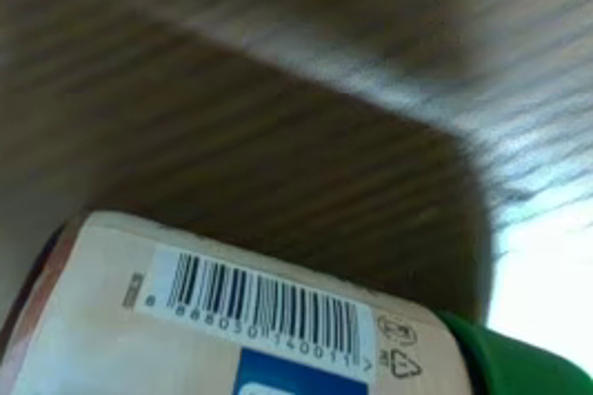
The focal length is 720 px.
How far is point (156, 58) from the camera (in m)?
0.116
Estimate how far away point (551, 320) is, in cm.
14.0
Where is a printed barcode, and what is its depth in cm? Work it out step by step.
Position in the image: (309, 327)
Endpoints: (149, 275), (374, 345)
Apparent size = √((374 − 149)² + (345 − 275)²) = 236 px
True size ≈ 3.0 cm
Depth = focal length × true size ÷ apparent size = 720 × 3.0 ÷ 236 = 9.2 cm
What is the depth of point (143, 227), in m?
0.099
